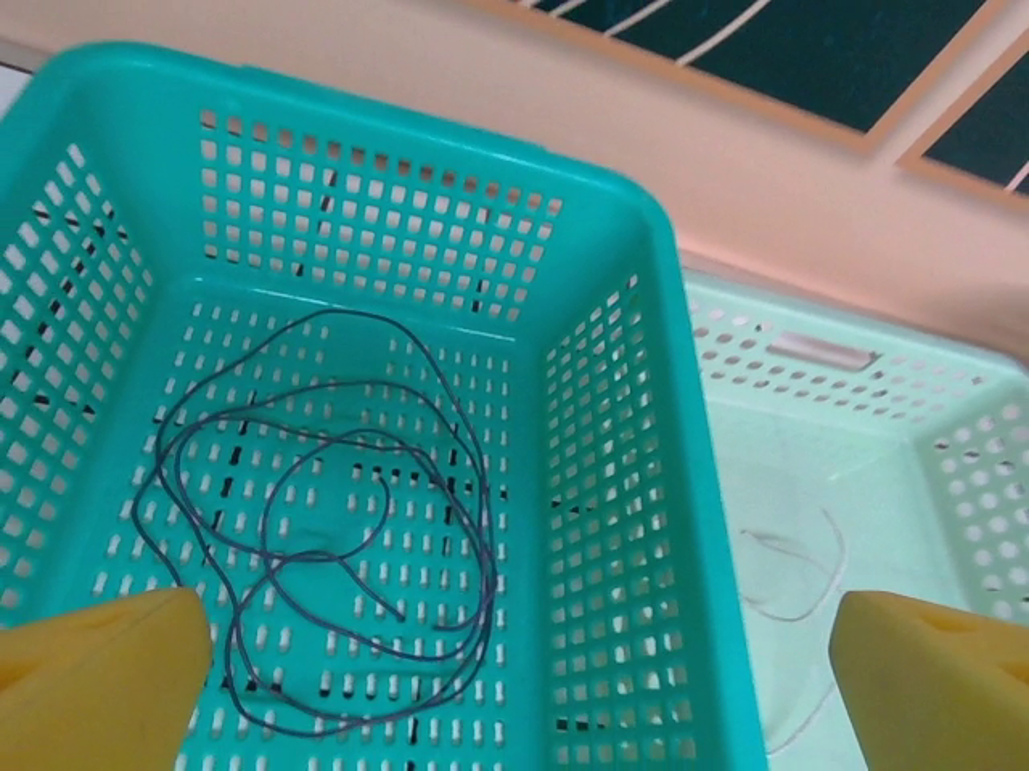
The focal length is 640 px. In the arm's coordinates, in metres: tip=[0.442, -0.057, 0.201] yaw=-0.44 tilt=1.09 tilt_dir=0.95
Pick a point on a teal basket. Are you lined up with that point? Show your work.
Teal basket: at (611, 484)
Where the gripper would land if lowered vertically: (360, 739)
Error right in the image ≈ 0.085 m
Error up in the image ≈ 0.092 m
Image right, in the arm's axes = (cos(yaw), sin(yaw)) = (cos(-0.44), sin(-0.44)) = (0.905, -0.426)
Image up, in the arm's axes = (-sin(yaw), cos(yaw)) = (0.426, 0.905)
Move = error right * image right + error up * image up = 0.085 * (0.905, -0.426) + 0.092 * (0.426, 0.905) = (0.116, 0.047) m
New position = tip + move = (0.442, -0.057) + (0.116, 0.047) = (0.558, -0.010) m
Length of the move = sqrt(0.116^2 + 0.047^2) = 0.125 m
Lined up (within 0.02 m)? 0.125 >= 0.02, so no
